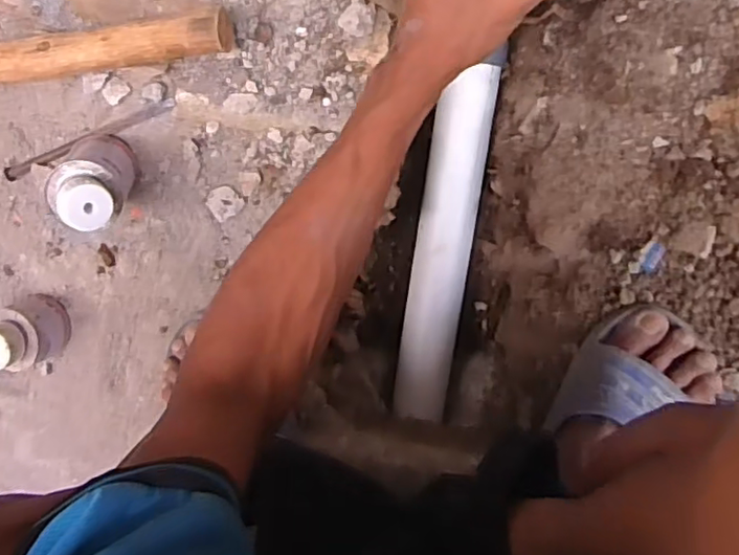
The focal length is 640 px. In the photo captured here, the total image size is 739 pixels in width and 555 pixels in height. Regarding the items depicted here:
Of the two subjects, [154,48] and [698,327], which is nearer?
[154,48]

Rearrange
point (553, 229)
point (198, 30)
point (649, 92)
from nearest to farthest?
point (198, 30), point (649, 92), point (553, 229)

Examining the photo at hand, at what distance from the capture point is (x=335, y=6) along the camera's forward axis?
546 millimetres

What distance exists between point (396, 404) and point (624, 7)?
1.526 ft

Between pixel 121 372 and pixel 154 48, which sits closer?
pixel 154 48

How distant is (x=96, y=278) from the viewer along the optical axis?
62.8 cm

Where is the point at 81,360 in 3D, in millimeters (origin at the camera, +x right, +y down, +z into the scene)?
(-303, 88, 652)

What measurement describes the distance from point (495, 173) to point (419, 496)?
348 millimetres

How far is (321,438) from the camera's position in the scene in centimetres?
64.3

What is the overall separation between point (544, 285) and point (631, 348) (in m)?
0.095

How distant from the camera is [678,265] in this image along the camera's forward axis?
0.596m

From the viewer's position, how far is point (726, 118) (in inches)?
22.10

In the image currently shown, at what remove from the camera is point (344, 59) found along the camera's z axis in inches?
22.25

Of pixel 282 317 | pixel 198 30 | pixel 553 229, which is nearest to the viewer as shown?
pixel 282 317

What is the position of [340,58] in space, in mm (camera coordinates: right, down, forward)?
(-27, -199, 565)

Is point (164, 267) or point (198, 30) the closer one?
point (198, 30)

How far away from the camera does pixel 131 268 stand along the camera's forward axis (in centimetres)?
62.5

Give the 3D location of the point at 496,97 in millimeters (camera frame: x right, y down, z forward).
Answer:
(131, -189, 677)

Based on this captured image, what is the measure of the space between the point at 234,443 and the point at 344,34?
14.88 inches

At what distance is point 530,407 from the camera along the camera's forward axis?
2.267 feet

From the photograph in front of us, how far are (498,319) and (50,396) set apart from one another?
49.4 centimetres

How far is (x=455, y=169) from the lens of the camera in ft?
2.254

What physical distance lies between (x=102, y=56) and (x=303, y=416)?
15.25 inches
